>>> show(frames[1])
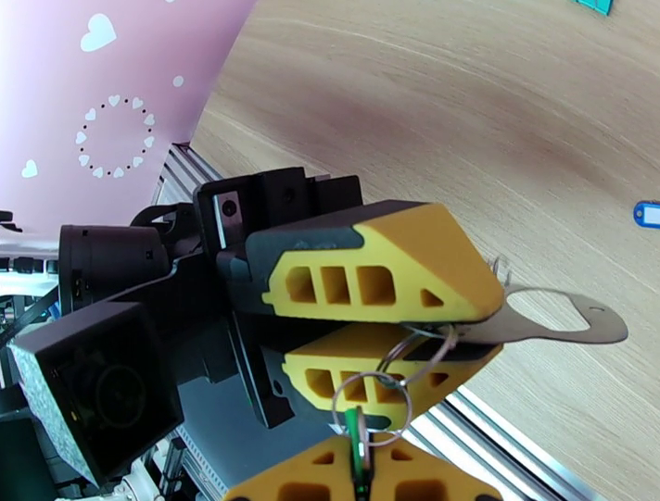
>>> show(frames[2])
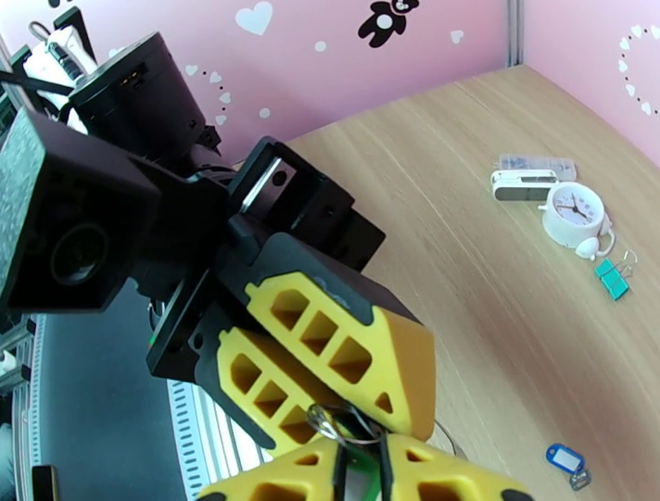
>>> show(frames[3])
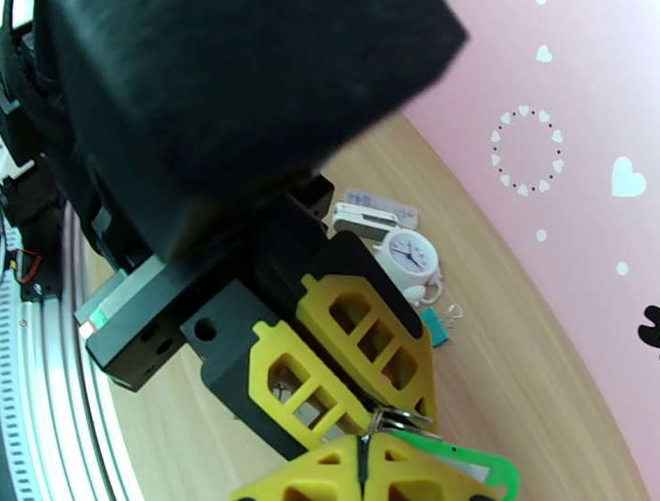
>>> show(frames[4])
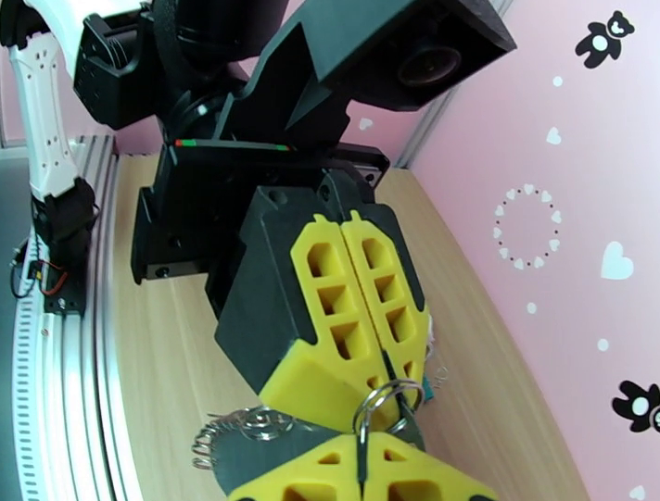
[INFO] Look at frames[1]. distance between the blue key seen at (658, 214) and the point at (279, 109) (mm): 480
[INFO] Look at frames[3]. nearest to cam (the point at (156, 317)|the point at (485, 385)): point at (156, 317)
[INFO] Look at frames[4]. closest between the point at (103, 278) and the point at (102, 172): point at (103, 278)
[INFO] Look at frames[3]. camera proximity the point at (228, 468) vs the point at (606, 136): point at (228, 468)
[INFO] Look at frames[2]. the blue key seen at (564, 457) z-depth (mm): 295
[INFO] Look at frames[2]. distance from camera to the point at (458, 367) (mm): 396
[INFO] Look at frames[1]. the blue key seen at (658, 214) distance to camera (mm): 238
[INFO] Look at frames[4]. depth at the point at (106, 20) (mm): 179
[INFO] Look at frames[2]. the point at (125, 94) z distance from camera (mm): 138
